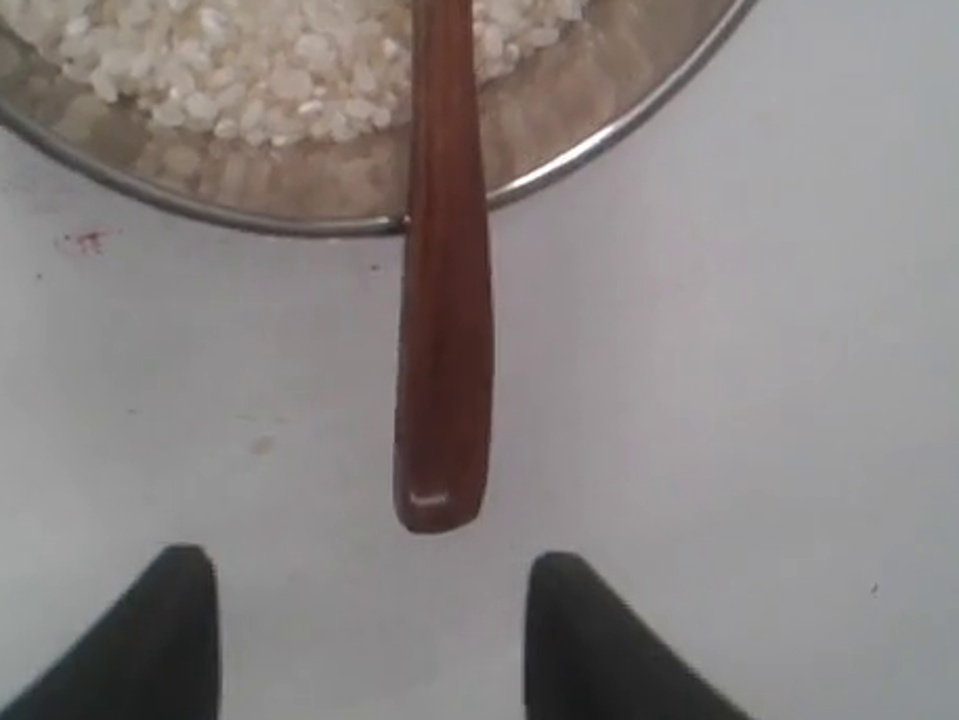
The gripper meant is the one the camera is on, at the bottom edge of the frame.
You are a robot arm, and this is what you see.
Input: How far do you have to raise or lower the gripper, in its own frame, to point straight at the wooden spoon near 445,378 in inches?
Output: The wooden spoon near 445,378 is 0.8 inches up.
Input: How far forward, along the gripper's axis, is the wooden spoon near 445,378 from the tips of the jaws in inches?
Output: 2.0 inches in the pointing direction.
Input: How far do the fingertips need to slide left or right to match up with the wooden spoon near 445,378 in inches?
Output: Just about 0.4 inches right.
